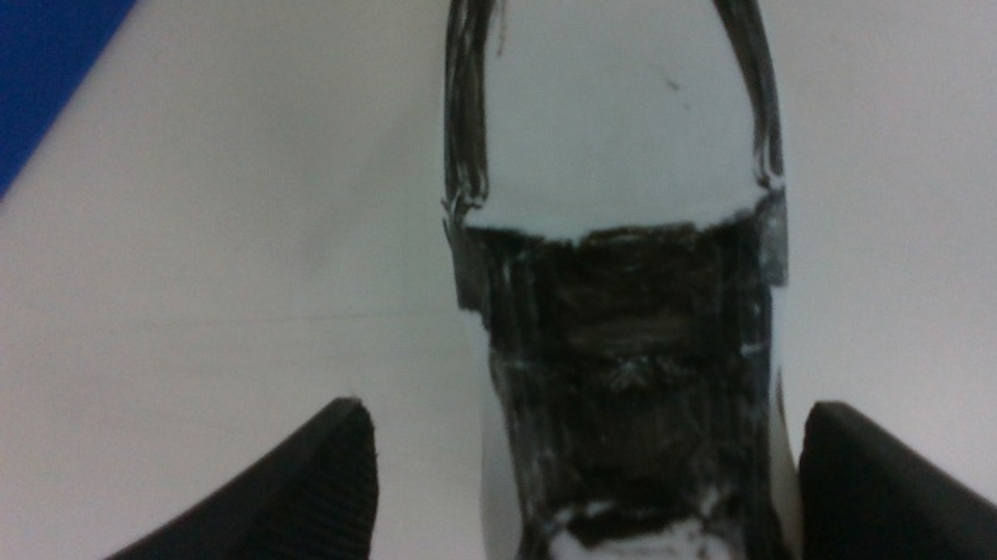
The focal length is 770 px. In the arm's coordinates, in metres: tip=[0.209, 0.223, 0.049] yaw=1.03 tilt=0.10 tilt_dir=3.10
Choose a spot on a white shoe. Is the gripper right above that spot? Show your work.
White shoe: pixel (615, 203)
Going straight down, the gripper lands at: (580, 465)
Gap right in the picture ≈ 0.004 m
Gap up in the picture ≈ 0.043 m
Picture right, in the arm's axes = (cos(yaw), sin(yaw)) = (cos(1.03), sin(1.03)) = (0.515, 0.857)
Picture up, in the arm's axes = (-sin(yaw), cos(yaw)) = (-0.857, 0.515)
Move = gap right · picture right + gap up · picture up = 0.004 · (0.515, 0.857) + 0.043 · (-0.857, 0.515) = (-0.035, 0.026) m
New position = tip + move = (0.209, 0.223) + (-0.035, 0.026) = (0.174, 0.249) m
Length of the move = √((-0.035)² + 0.026²) = 0.044 m
Lined up (within 0.02 m)? 0.044 ≥ 0.02, so no
